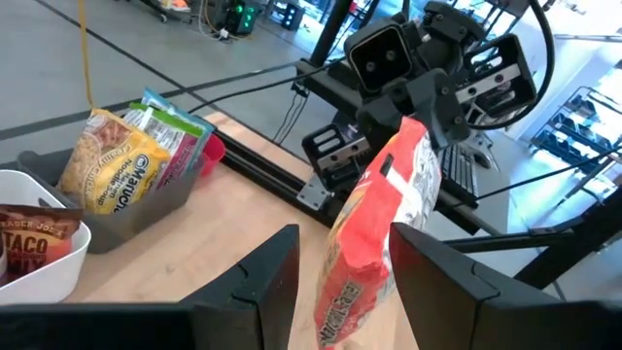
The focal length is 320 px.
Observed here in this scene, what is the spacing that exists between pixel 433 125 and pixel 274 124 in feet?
8.818

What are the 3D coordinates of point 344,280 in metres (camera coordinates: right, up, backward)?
(0.011, -0.037, -0.114)

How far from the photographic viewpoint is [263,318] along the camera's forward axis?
61 millimetres

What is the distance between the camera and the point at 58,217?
0.936ft

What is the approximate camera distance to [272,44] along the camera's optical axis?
16.308ft

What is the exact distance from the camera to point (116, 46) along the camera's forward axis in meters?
2.737

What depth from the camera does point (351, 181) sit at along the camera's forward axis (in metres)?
0.287

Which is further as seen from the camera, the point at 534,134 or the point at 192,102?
the point at 534,134

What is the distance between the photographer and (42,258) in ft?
0.956

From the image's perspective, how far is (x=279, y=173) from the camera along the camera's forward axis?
0.678 m

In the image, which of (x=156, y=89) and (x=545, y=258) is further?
(x=156, y=89)

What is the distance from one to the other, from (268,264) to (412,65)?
0.800 feet

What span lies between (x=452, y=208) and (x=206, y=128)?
0.655 metres

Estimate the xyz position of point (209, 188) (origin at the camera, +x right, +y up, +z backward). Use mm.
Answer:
(-190, -18, -574)

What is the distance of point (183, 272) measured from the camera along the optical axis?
42.2 cm

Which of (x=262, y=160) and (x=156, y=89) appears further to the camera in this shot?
(x=156, y=89)

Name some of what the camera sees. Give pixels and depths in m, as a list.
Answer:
- bag (374,233): 0.114 m

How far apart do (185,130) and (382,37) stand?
1.035 ft
